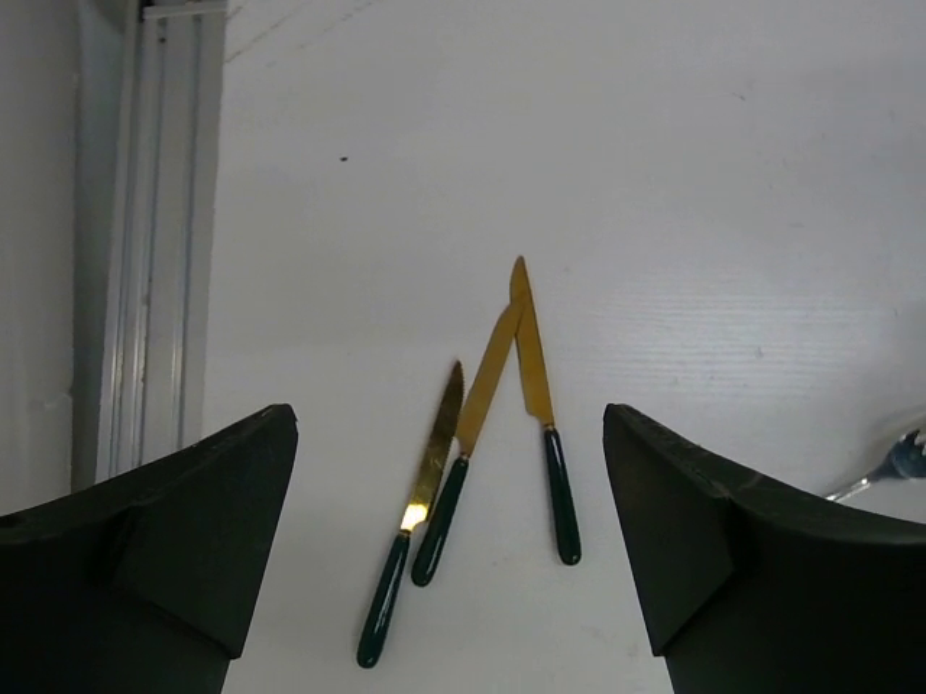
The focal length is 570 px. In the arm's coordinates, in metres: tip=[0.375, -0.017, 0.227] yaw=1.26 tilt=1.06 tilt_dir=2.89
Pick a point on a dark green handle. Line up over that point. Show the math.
Dark green handle: at (439, 527)
Going straight down, the gripper lands at: (496, 437)
Offset right in the image ≈ -0.037 m
Offset up in the image ≈ -0.056 m
Image right, in the arm's axes = (cos(yaw), sin(yaw)) = (cos(1.26), sin(1.26)) = (0.306, 0.952)
Image up, in the arm's axes = (-sin(yaw), cos(yaw)) = (-0.952, 0.306)
Move = offset right · image right + offset up · image up = -0.037 · (0.306, 0.952) + (-0.056) · (-0.952, 0.306) = (0.042, -0.052) m
Goal = tip + move = (0.375, -0.017) + (0.042, -0.052) = (0.417, -0.069) m
Distance to move = √(0.042² + (-0.052)²) = 0.067 m
Lined up before moving (within 0.02 m)? 0.067 ≥ 0.02, so no
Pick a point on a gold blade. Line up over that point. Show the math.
Gold blade: at (536, 386)
Going straight down, the gripper lands at: (496, 437)
Offset right in the image ≈ 0.026 m
Offset up in the image ≈ 0.031 m
Image right, in the arm's axes = (cos(yaw), sin(yaw)) = (cos(1.26), sin(1.26)) = (0.306, 0.952)
Image up, in the arm's axes = (-sin(yaw), cos(yaw)) = (-0.952, 0.306)
Move = offset right · image right + offset up · image up = 0.026 · (0.306, 0.952) + 0.031 · (-0.952, 0.306) = (-0.022, 0.034) m
Goal = tip + move = (0.375, -0.017) + (-0.022, 0.034) = (0.353, 0.017) m
Distance to move = √((-0.022)² + 0.034²) = 0.040 m
Lined up before moving (within 0.02 m)? 0.040 ≥ 0.02, so no
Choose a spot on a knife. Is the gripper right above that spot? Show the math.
Knife: at (431, 463)
Going straight down, the gripper lands at: (496, 437)
Offset right in the image ≈ -0.042 m
Offset up in the image ≈ -0.017 m
Image right, in the arm's axes = (cos(yaw), sin(yaw)) = (cos(1.26), sin(1.26)) = (0.306, 0.952)
Image up, in the arm's axes = (-sin(yaw), cos(yaw)) = (-0.952, 0.306)
Move = offset right · image right + offset up · image up = -0.042 · (0.306, 0.952) + (-0.017) · (-0.952, 0.306) = (0.003, -0.045) m
Goal = tip + move = (0.375, -0.017) + (0.003, -0.045) = (0.378, -0.062) m
Distance to move = √(0.003² + (-0.045)²) = 0.045 m
Lined up (within 0.02 m)? 0.045 ≥ 0.02, so no
